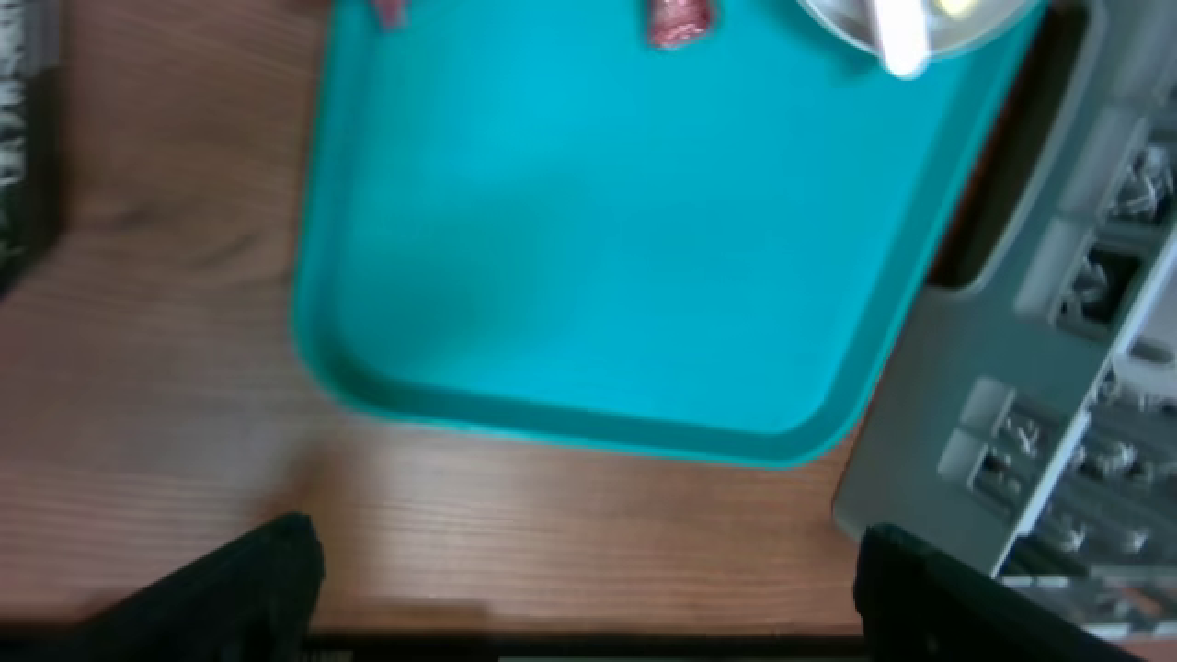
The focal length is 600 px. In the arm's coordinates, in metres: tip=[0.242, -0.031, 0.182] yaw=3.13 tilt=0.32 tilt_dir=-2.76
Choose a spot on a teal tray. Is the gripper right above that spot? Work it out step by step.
Teal tray: pixel (622, 228)
Where the gripper would land: (464, 272)
Offset right in the picture ≈ 0.075 m
Offset up in the picture ≈ 0.016 m
Picture right, in the arm's axes = (cos(yaw), sin(yaw)) = (cos(3.13), sin(3.13)) = (-1.000, 0.012)
Picture up, in the arm's axes = (-sin(yaw), cos(yaw)) = (-0.012, -1.000)
Move = offset right × picture right + offset up × picture up = 0.075 × (-1.000, 0.012) + 0.016 × (-0.012, -1.000) = (-0.075, -0.015) m
Goal = tip + move = (0.242, -0.031) + (-0.075, -0.015) = (0.167, -0.046) m
Length of the move = √((-0.075)² + (-0.015)²) = 0.076 m
Lined up (within 0.02 m)? 0.076 ≥ 0.02, so no
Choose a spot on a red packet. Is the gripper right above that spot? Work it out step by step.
Red packet: pixel (675, 28)
Where the gripper would land: (464, 272)
Offset right in the picture ≈ 0.090 m
Offset up in the picture ≈ 0.100 m
Picture right, in the arm's axes = (cos(yaw), sin(yaw)) = (cos(3.13), sin(3.13)) = (-1.000, 0.012)
Picture up, in the arm's axes = (-sin(yaw), cos(yaw)) = (-0.012, -1.000)
Move = offset right × picture right + offset up × picture up = 0.090 × (-1.000, 0.012) + 0.100 × (-0.012, -1.000) = (-0.091, -0.099) m
Goal = tip + move = (0.242, -0.031) + (-0.091, -0.099) = (0.151, -0.130) m
Length of the move = √((-0.091)² + (-0.099)²) = 0.134 m
Lined up (within 0.02 m)? 0.134 ≥ 0.02, so no
